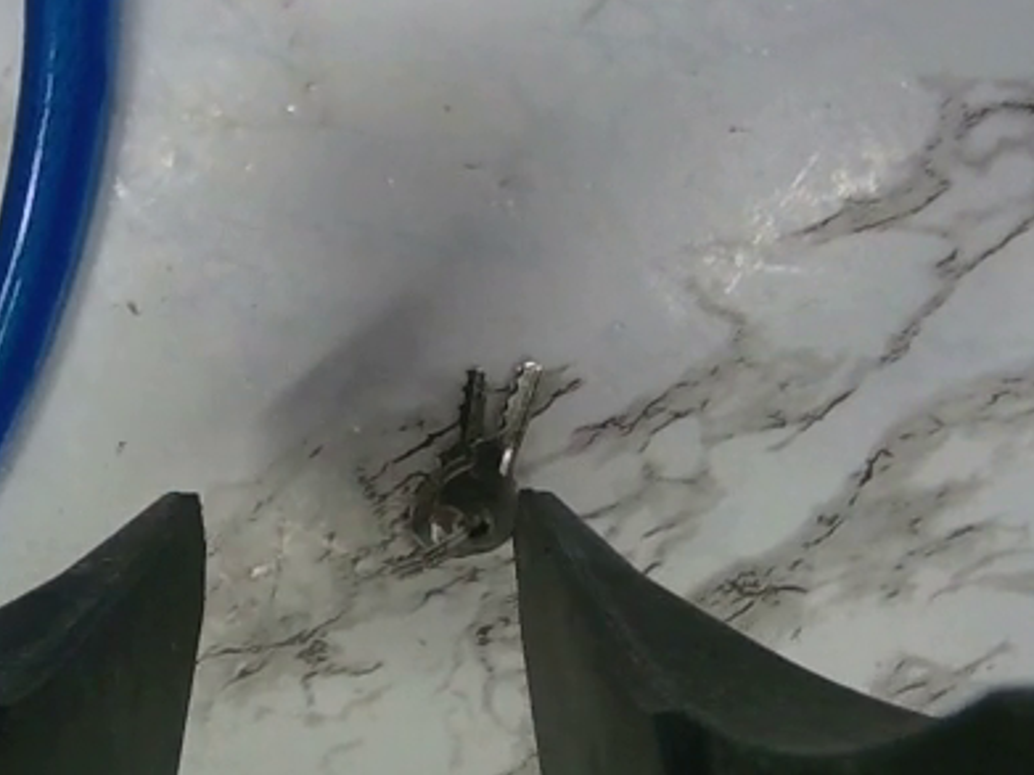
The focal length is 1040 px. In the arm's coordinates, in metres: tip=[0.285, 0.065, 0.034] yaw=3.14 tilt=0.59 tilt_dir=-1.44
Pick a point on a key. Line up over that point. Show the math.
Key: at (466, 503)
Spot straight below the gripper: (376, 464)
Gap right in the image ≈ 0.015 m
Gap up in the image ≈ -0.007 m
Image right, in the arm's axes = (cos(yaw), sin(yaw)) = (cos(3.14), sin(3.14)) = (-1.000, 0.002)
Image up, in the arm's axes = (-sin(yaw), cos(yaw)) = (-0.002, -1.000)
Move = gap right × image right + gap up × image up = 0.015 × (-1.000, 0.002) + (-0.007) × (-0.002, -1.000) = (-0.015, 0.007) m
Target = tip + move = (0.285, 0.065) + (-0.015, 0.007) = (0.270, 0.072) m
Distance to move = √((-0.015)² + 0.007²) = 0.017 m
Already lined up (within 0.02 m)? 0.017 < 0.02, so yes
